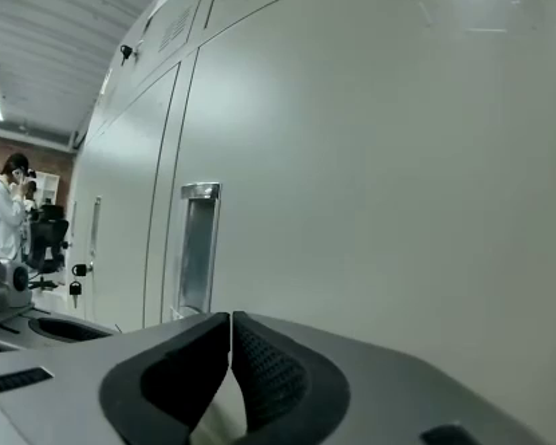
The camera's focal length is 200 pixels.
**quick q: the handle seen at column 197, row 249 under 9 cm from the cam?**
no

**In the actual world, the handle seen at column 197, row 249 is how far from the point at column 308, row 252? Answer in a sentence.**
From the handle seen at column 197, row 249 to the point at column 308, row 252 it is 7.7 cm.

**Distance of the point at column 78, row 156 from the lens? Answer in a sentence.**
The point at column 78, row 156 sits 293.1 cm from the camera.

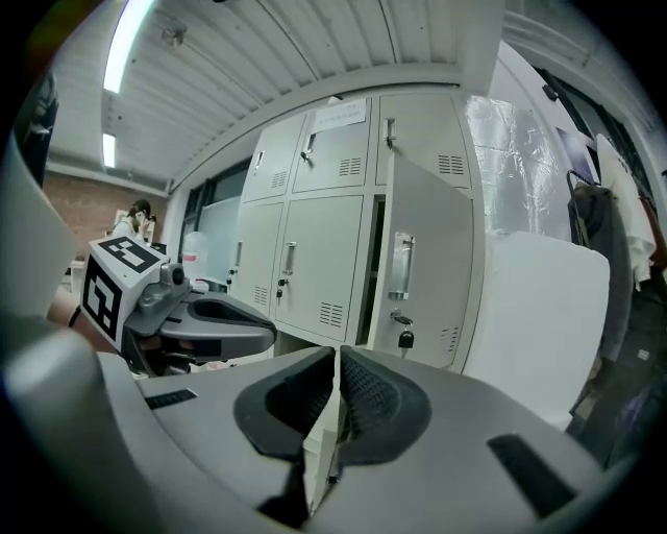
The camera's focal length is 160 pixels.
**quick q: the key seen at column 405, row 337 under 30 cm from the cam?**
yes

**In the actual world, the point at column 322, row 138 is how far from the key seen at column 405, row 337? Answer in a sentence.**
From the point at column 322, row 138 to the key seen at column 405, row 337 it is 68.2 cm.

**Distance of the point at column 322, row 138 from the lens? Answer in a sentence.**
The point at column 322, row 138 sits 50.2 cm from the camera.

